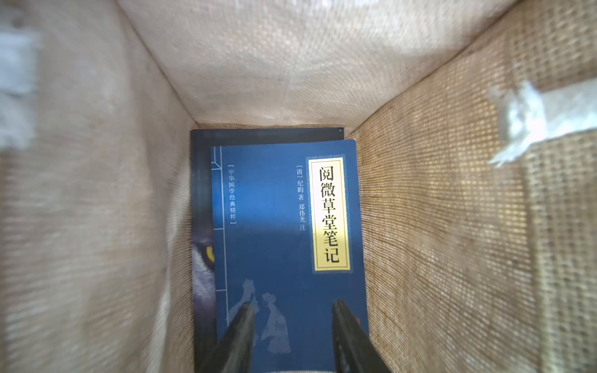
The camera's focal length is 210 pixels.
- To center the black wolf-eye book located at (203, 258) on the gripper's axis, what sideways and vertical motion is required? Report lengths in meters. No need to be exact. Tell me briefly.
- Shift 0.08 m to the left and 0.04 m down.
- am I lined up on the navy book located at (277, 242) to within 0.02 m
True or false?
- False.
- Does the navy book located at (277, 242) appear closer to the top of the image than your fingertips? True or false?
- True.
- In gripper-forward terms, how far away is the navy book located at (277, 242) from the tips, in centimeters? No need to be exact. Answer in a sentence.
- Looking down the gripper's axis, the fingertips are behind the navy book located at (277, 242) by 8 cm.
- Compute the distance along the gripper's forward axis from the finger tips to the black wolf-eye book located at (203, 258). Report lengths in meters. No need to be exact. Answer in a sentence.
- Measured along the approach axis, the fingertips are short of the black wolf-eye book located at (203, 258) by 0.08 m.
